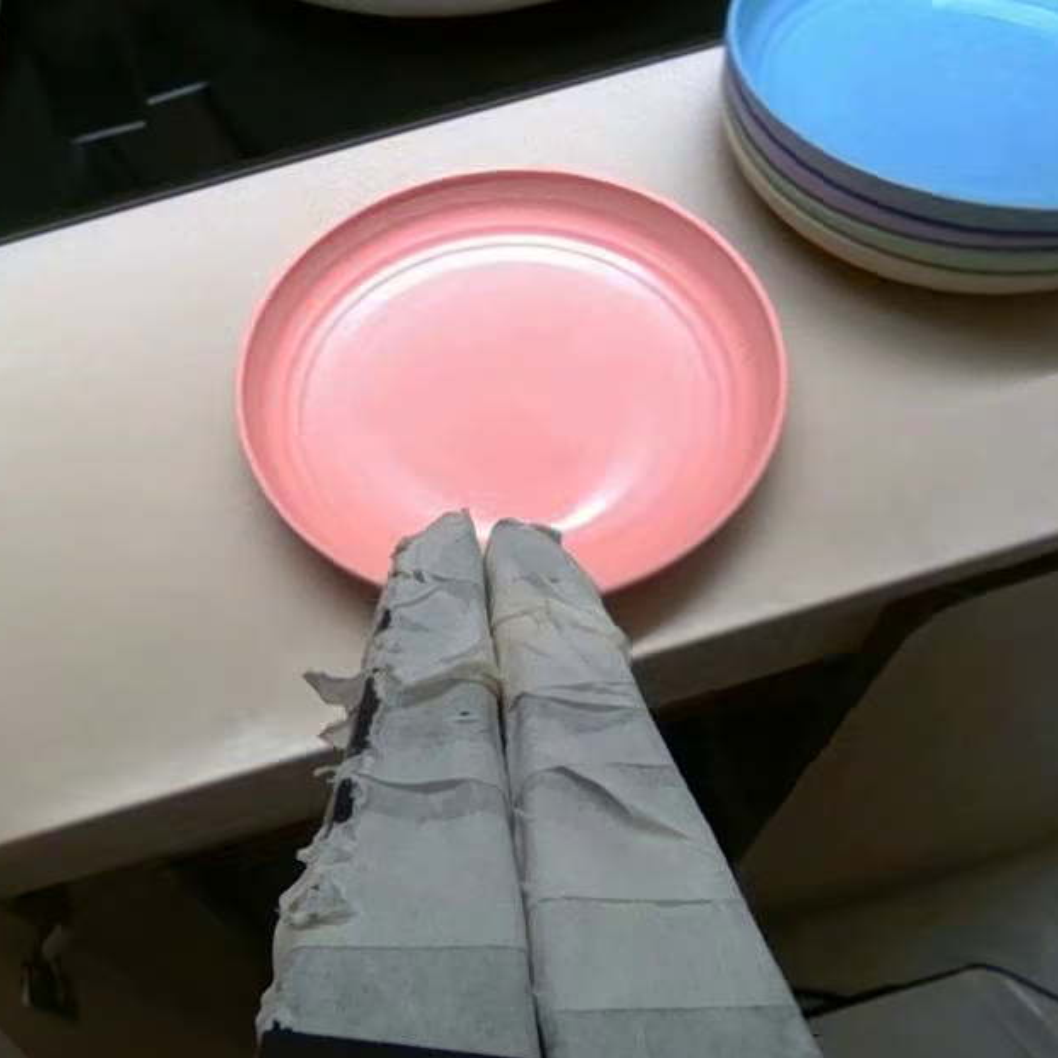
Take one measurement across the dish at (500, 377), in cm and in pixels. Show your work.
Real size ≈ 20.2 cm
Edges: (239, 368), (788, 388)
Size in pixels = √((788 - 239)² + (388 - 368)²) = 549 px
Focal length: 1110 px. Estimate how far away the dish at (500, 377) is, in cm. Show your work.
Depth = focal length × real size / size in pixels = 1110 × 20.2 / 549 = 40.8 cm
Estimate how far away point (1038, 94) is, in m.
0.450
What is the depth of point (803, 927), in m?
1.169
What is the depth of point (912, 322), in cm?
43.2
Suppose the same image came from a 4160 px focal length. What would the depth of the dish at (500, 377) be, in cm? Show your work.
Depth = focal length × real size / size in pixels = 4160 × 20.2 / 549 = 153.1 cm
